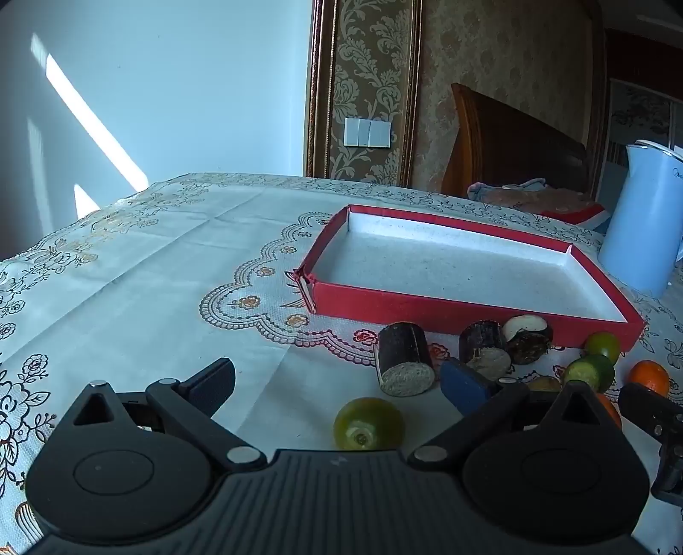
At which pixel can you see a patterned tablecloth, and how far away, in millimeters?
(150,265), 298 millimeters

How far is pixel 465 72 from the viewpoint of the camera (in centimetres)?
106.6

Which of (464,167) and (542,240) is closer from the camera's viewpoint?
(542,240)

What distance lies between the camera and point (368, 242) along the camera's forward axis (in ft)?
1.216

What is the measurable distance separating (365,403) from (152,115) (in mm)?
900

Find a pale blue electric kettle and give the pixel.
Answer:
[645, 222]

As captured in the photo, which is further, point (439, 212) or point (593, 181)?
point (593, 181)

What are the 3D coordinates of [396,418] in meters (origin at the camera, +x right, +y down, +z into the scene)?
(0.028, 0.063, 0.139)

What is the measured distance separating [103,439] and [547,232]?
0.654 m

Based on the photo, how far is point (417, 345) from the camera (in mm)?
179

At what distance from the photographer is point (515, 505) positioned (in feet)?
0.128

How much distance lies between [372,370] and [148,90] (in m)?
0.895

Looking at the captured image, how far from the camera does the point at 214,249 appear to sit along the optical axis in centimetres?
33.9

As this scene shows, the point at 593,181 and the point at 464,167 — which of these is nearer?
the point at 464,167

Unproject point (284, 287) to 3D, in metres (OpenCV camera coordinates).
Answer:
(-0.047, 0.003, 0.280)

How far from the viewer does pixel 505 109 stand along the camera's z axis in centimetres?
121.1

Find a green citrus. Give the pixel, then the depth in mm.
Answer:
[368,423], 134 mm

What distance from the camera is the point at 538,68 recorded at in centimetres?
127.7

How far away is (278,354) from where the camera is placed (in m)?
0.207

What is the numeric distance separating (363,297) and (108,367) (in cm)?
18.7

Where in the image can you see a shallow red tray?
(427, 305)
